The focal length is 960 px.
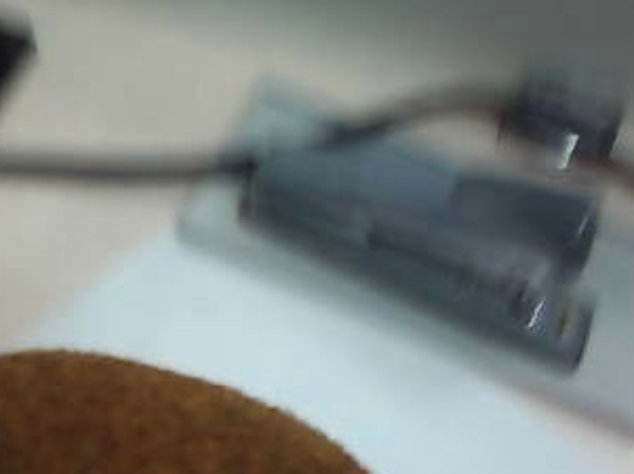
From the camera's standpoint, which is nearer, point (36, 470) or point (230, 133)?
point (36, 470)

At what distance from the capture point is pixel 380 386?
1.134ft

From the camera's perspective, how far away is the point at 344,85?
0.432m

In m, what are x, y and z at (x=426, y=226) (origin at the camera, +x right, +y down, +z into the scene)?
(0.038, -0.004, 0.346)

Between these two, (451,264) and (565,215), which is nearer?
(565,215)

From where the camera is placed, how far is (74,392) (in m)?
0.104

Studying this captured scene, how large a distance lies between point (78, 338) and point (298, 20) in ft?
0.585

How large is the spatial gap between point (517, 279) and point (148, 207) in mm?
142

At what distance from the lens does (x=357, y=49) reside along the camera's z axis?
1.408ft

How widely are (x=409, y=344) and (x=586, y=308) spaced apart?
0.069m

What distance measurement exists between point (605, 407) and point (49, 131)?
0.236m

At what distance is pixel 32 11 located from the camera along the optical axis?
42.6cm

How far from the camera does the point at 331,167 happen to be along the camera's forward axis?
1.153ft

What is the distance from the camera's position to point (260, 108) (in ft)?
1.356

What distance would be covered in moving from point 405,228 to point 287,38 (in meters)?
0.129

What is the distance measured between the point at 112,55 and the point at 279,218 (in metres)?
0.117

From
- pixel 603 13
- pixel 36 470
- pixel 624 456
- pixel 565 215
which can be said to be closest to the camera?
pixel 36 470

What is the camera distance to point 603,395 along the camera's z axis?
14.10 inches

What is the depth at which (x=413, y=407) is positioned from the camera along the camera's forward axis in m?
0.343

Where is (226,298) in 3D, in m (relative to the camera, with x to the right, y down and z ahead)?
(-0.033, 0.023, 0.354)

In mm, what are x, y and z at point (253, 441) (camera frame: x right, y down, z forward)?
(-7, 23, 108)

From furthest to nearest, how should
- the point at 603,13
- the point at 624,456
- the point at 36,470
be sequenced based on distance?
1. the point at 603,13
2. the point at 624,456
3. the point at 36,470
